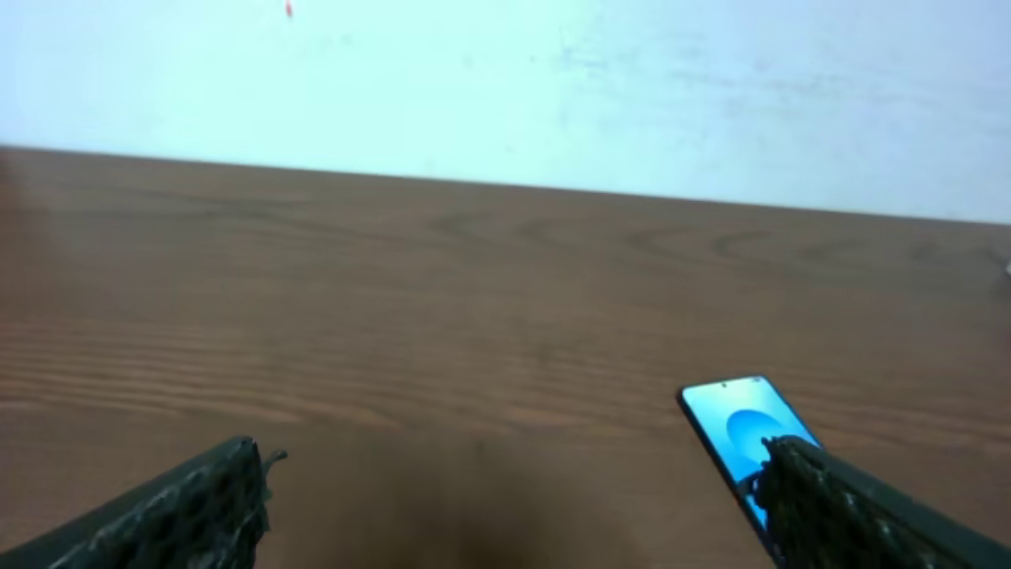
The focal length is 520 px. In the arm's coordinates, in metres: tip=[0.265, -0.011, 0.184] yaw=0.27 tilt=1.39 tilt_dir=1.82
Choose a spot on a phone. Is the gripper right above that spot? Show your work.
Phone: pixel (738, 411)
Where the gripper would land: below the picture
Error right in the picture ≈ 0.178 m
Error up in the picture ≈ 0.176 m
Picture right, in the arm's axes = (cos(yaw), sin(yaw)) = (cos(0.27), sin(0.27)) = (0.964, 0.267)
Picture up, in the arm's axes = (-sin(yaw), cos(yaw)) = (-0.267, 0.964)
Move = error right × picture right + error up × picture up = 0.178 × (0.964, 0.267) + 0.176 × (-0.267, 0.964) = (0.125, 0.217) m
New position = tip + move = (0.265, -0.011) + (0.125, 0.217) = (0.390, 0.206) m
Length of the move = √(0.125² + 0.217²) = 0.250 m
Lined up (within 0.02 m)? 0.250 ≥ 0.02, so no
